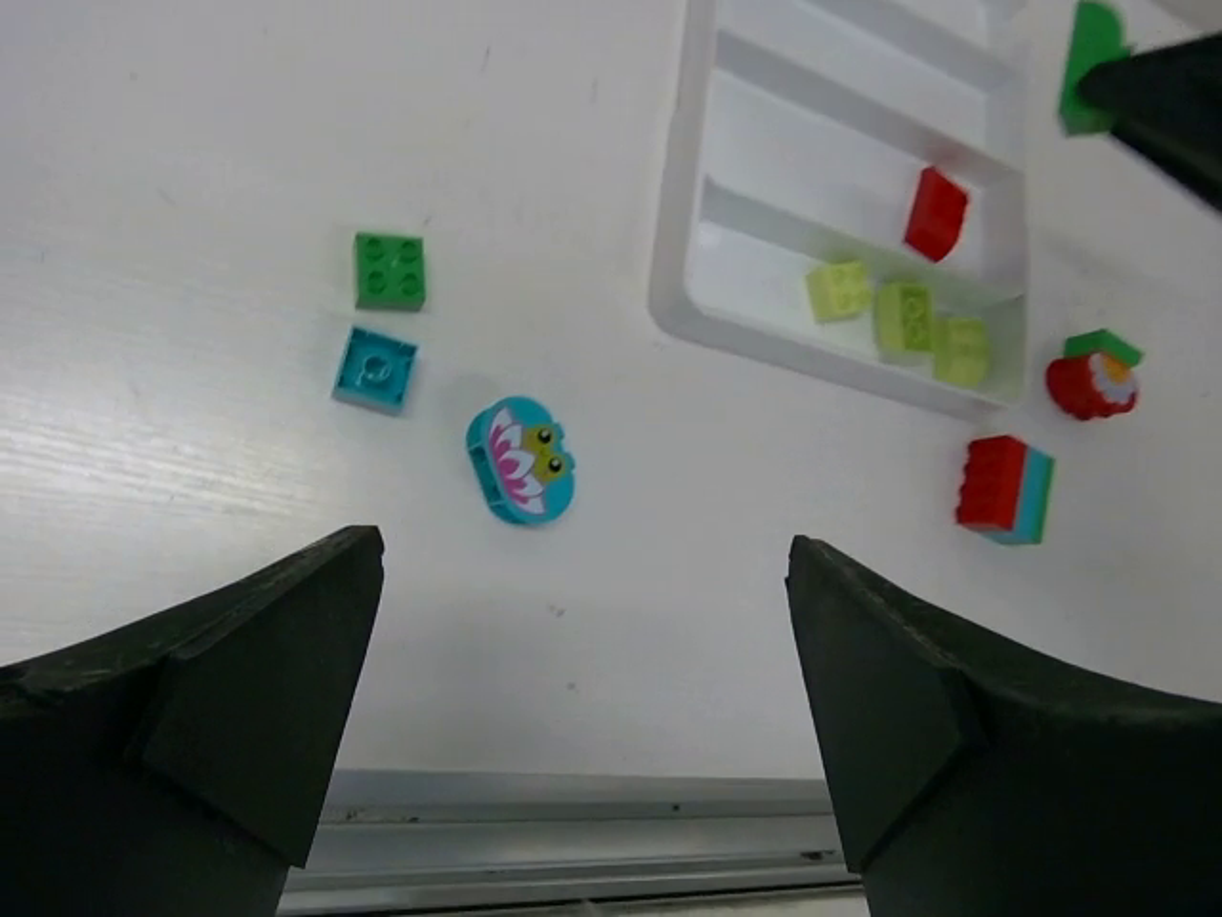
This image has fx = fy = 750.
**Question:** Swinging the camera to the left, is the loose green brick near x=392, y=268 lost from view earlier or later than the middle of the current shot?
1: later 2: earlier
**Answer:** 1

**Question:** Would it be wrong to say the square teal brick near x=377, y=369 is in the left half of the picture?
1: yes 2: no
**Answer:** 2

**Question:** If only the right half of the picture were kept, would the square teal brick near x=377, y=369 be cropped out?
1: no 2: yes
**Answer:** 2

